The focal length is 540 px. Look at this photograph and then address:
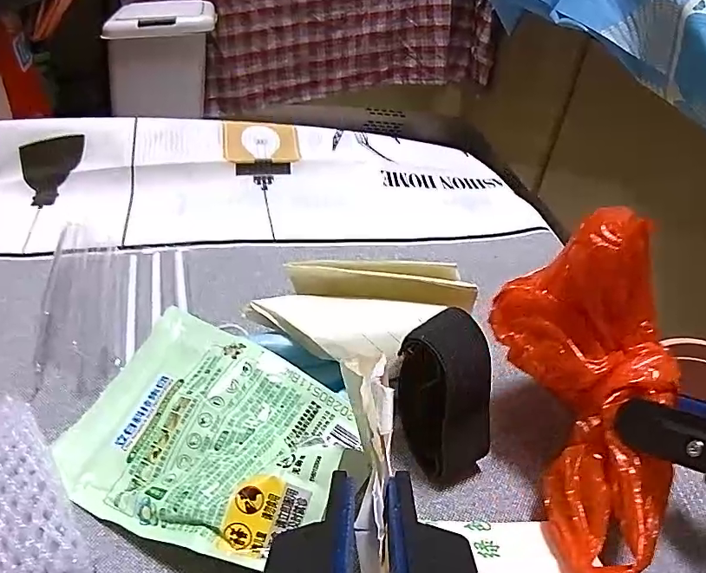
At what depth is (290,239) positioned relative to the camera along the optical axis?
13.37 inches

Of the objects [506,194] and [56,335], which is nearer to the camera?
[56,335]

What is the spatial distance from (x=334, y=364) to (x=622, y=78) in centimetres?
74.1

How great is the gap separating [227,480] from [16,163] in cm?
31.9

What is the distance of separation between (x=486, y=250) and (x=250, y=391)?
0.211 m

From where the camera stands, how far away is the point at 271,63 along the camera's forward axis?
1070 millimetres

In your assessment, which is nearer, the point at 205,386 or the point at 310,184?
the point at 205,386

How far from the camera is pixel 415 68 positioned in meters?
1.105

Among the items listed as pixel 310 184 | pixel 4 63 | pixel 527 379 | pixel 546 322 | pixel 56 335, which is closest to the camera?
pixel 546 322

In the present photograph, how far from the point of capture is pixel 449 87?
3.993 feet

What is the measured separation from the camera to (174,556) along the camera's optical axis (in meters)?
0.168

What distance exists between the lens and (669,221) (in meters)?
0.640

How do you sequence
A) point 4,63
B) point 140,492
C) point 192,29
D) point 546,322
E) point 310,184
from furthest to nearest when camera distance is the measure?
point 192,29, point 4,63, point 310,184, point 546,322, point 140,492

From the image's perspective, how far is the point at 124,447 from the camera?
0.645 feet

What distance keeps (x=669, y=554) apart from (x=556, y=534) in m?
0.070

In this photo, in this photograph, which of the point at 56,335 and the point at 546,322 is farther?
the point at 56,335

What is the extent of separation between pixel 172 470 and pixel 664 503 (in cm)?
18.5

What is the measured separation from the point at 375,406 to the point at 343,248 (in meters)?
0.219

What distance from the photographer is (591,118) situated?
2.623ft

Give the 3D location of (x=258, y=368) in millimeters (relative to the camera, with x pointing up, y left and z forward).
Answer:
(-33, 39, 215)

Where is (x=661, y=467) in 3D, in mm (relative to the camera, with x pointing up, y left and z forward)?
(-63, -112, 163)

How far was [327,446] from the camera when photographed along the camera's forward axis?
0.181m

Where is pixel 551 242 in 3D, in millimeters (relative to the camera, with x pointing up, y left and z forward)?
(35, -144, 371)
